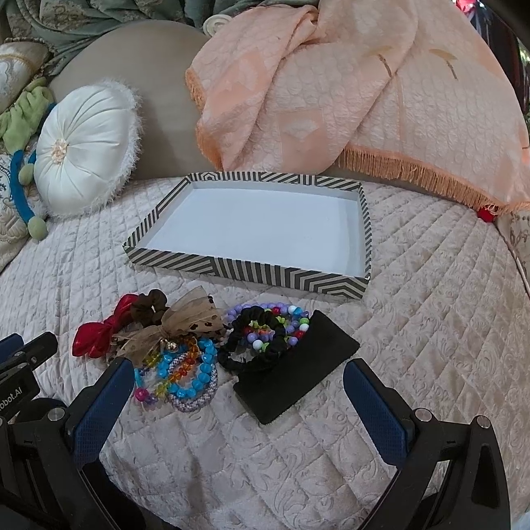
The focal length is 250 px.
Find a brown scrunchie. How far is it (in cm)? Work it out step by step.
Location: (147, 310)
Edge pixels: (135, 300), (163, 314)
Apparent size = sqrt((163 - 135)**2 + (314 - 300)**2) = 31 px
Actual size ~ 3.3 cm
Depth = focal length * actual size / apparent size = 250 * 3.3 / 31 = 26.6 cm
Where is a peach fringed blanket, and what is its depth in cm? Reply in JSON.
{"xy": [267, 81], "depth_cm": 36.0}
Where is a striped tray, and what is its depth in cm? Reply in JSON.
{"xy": [249, 271], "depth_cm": 28.4}
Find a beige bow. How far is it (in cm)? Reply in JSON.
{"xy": [195, 313], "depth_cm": 24.0}
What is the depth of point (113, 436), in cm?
20.2
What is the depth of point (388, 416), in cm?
6.5
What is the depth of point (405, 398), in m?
0.18
